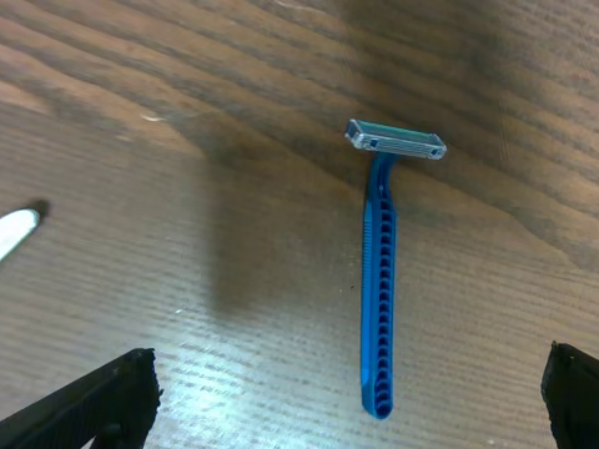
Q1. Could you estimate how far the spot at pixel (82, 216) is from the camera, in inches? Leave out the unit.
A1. 6.6

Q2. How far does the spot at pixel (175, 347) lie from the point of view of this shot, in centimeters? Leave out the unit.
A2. 16.7

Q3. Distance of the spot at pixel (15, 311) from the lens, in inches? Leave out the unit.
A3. 6.6

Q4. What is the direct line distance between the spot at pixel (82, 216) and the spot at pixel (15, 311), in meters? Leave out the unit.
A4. 0.044

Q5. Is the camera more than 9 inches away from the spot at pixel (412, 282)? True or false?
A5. False

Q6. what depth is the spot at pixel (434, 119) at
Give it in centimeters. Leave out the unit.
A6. 16.5

